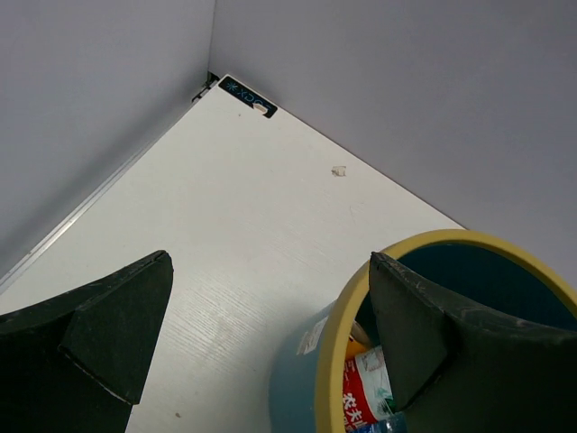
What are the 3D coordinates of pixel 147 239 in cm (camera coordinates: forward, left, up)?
(48.4, 18.4, -2.7)

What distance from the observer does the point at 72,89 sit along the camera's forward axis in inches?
15.42

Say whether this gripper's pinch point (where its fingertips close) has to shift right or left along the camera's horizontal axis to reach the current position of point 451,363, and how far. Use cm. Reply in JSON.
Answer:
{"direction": "right", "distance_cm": 4.2}

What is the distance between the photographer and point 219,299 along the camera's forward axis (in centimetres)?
47.7

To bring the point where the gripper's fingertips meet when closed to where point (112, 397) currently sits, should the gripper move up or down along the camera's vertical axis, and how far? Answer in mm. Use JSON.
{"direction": "down", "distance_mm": 33}

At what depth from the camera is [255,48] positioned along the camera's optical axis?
1.912ft

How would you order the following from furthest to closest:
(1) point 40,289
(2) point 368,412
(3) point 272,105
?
(3) point 272,105
(1) point 40,289
(2) point 368,412

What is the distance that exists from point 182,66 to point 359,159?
0.34 meters

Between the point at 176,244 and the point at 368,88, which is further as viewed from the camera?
the point at 368,88

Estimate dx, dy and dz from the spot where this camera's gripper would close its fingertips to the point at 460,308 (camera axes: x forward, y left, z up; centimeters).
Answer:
(-6.4, -4.9, -0.5)

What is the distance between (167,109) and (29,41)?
11.74 inches

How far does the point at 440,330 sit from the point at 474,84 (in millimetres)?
483

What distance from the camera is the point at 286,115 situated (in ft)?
2.12

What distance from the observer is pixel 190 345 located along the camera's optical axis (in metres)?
0.44

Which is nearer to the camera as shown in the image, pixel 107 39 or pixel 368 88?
pixel 107 39

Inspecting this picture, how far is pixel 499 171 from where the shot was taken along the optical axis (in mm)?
534

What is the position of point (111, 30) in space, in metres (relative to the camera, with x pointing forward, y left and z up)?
(0.394, 0.191, 0.213)

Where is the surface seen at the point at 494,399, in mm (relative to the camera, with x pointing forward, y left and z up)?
(63, -38, -32)

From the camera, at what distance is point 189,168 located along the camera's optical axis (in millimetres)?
548

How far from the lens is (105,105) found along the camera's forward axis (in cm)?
45.8

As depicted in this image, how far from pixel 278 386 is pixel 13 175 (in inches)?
14.78

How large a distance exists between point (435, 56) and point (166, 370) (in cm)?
52.3

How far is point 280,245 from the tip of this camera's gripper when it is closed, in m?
0.39

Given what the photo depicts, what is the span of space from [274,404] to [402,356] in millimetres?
363

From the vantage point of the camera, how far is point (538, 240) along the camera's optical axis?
1.932 ft

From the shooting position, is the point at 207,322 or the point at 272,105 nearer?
the point at 207,322

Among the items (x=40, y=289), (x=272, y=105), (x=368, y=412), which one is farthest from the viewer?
(x=272, y=105)
